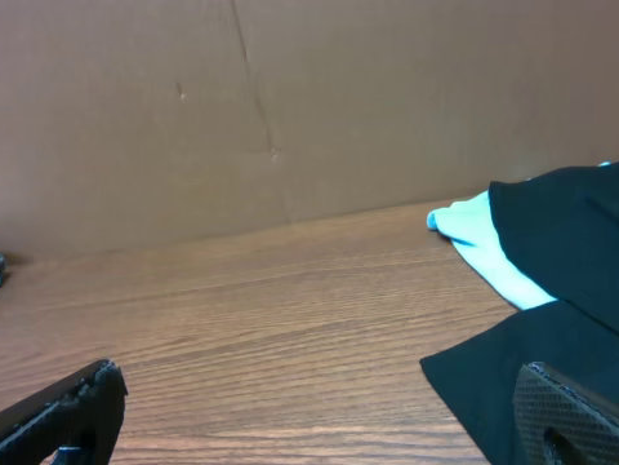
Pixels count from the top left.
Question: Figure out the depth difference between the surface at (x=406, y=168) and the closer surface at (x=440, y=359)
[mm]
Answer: 263 millimetres

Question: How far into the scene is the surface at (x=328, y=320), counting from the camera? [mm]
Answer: 414 millimetres

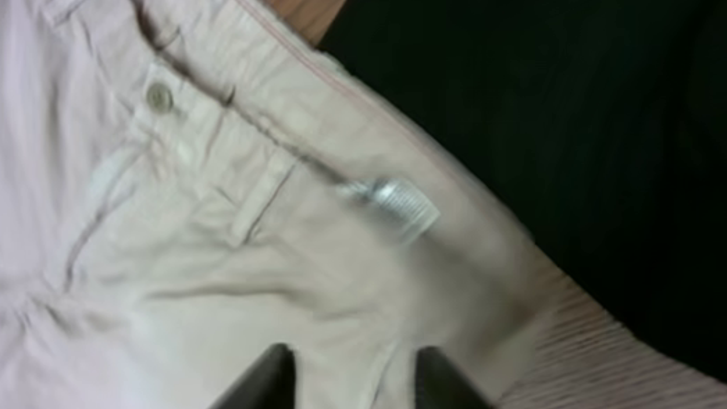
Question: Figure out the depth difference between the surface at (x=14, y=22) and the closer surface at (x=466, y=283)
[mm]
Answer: 101 millimetres

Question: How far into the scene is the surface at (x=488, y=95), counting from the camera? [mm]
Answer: 182 millimetres

